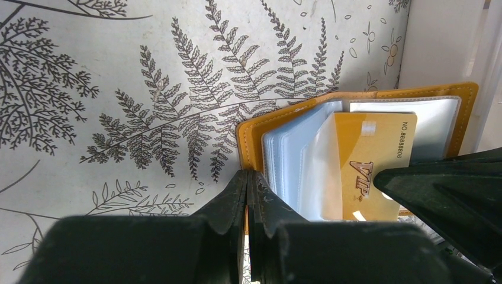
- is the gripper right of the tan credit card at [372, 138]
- No.
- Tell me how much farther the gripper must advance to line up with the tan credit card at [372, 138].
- Close to 29 mm.
